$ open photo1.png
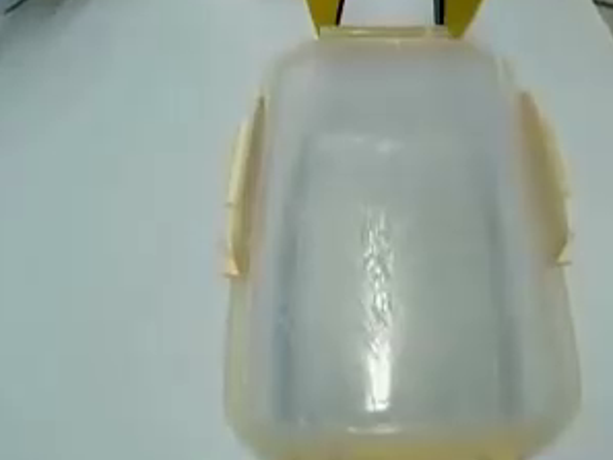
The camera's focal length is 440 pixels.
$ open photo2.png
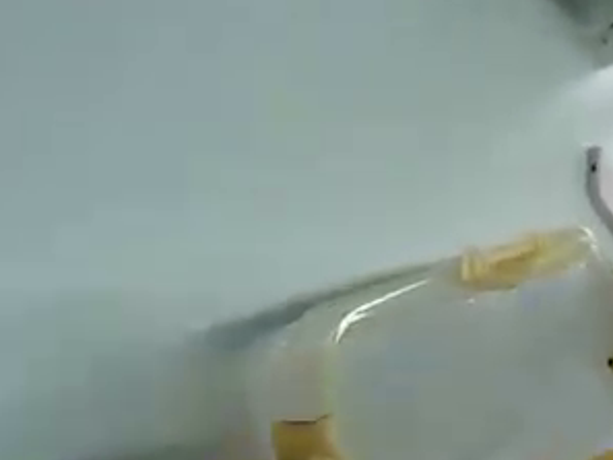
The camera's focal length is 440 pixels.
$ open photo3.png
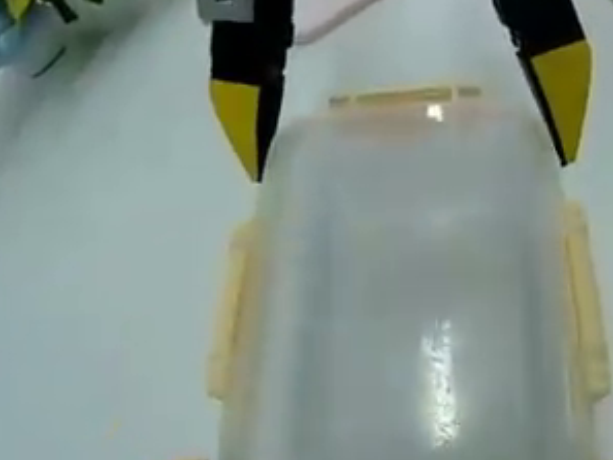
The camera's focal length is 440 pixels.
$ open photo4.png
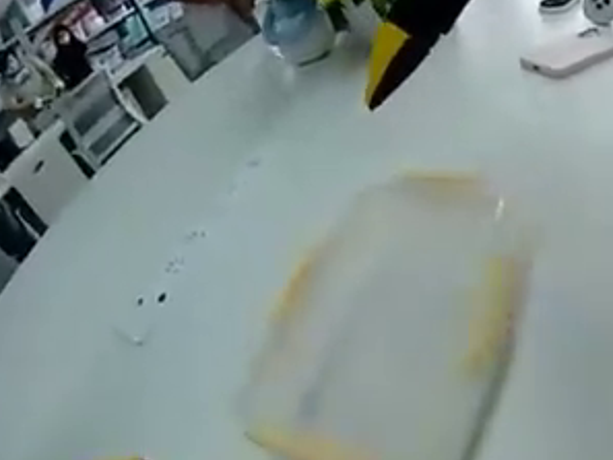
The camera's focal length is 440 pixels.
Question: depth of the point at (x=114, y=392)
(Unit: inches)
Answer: 14.5

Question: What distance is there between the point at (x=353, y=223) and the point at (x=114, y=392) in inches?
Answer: 10.9

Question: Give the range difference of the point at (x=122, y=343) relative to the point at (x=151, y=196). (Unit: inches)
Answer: -9.3

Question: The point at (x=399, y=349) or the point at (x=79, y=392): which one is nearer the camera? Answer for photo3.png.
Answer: point at (x=399, y=349)

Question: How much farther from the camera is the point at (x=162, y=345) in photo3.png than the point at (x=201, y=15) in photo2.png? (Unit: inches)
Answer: 1.3

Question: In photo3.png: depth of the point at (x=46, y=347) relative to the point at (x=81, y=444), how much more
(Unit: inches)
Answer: 1.9

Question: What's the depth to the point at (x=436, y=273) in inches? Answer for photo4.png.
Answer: 11.7

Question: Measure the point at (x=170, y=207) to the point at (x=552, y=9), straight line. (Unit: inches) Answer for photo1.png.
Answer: 13.1

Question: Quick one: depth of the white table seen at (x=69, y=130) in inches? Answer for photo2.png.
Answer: 6.2

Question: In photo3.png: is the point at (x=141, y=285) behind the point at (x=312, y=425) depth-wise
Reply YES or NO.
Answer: YES.

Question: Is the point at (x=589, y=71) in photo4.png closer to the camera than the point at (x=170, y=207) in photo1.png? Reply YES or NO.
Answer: NO.

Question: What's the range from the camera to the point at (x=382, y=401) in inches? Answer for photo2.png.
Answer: 7.0

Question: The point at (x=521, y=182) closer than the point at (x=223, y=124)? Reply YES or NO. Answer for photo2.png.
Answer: NO.

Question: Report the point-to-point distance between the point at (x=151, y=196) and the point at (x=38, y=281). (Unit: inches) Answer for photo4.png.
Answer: 11.1

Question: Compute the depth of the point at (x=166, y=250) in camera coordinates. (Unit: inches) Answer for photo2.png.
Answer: 6.5

